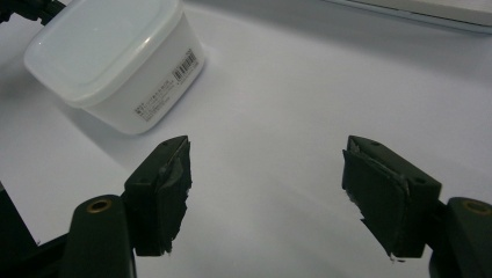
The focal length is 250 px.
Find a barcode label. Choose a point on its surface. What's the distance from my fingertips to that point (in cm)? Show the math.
Where the fingertips would meet: pixel (265, 153), depth ~ 11.2 cm
Barcode label: pixel (188, 64), depth ~ 21.4 cm
Forward = object depth - fingertip depth = 21.4 - 11.2 = 10.2 cm
Right of the fingertips ~ -5.7 cm
Down from the fingertips ~ -7.0 cm
Total distance = sqrt(forward**2 + right**2 + down**2) = sqrt(10.2**2 + (-5.7)**2 + (-7.0)**2) = 13.6 cm
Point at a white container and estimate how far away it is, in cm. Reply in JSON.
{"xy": [115, 56], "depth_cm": 17.6}
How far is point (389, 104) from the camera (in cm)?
17.1
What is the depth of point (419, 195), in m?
0.065
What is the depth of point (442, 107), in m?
0.160
